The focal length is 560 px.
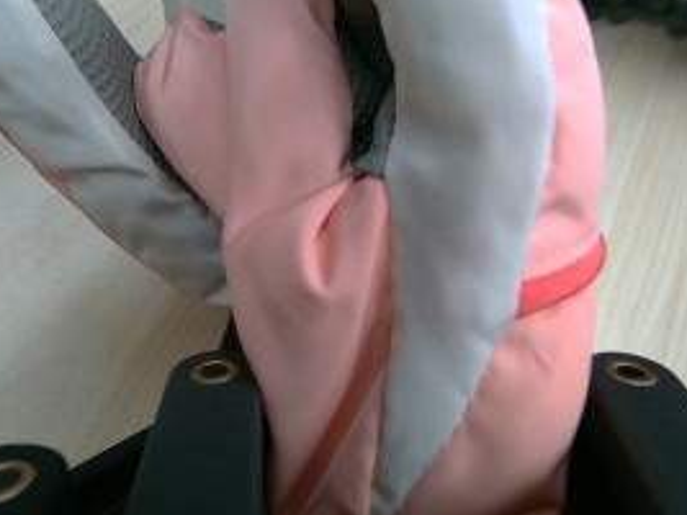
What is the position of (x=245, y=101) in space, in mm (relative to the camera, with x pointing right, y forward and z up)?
(-12, 69, 19)

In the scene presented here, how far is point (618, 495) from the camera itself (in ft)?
0.203

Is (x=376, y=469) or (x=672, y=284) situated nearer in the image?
(x=376, y=469)

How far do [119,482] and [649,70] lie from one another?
302 millimetres

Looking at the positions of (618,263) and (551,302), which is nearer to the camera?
(551,302)

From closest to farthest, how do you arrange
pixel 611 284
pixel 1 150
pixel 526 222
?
pixel 526 222, pixel 1 150, pixel 611 284

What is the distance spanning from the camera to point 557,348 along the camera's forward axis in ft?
0.217

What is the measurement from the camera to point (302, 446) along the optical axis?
6.8 cm

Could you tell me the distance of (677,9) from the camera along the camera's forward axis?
19.6cm

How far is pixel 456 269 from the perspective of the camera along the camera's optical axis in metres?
0.061

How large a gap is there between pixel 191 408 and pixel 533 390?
41mm

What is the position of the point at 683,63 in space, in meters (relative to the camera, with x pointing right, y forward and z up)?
(0.179, 0.291, 0.102)

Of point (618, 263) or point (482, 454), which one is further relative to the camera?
point (618, 263)

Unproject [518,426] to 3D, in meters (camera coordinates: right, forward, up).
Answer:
(0.020, 0.065, -0.020)

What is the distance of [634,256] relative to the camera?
229 mm

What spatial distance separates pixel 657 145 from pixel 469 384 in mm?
246

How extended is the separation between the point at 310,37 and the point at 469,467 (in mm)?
54

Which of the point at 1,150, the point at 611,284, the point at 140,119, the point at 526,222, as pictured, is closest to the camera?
the point at 526,222

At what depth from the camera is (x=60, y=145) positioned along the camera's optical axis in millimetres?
77

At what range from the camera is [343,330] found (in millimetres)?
64

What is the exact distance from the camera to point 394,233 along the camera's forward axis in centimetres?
6.3

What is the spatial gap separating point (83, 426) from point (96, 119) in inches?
3.67
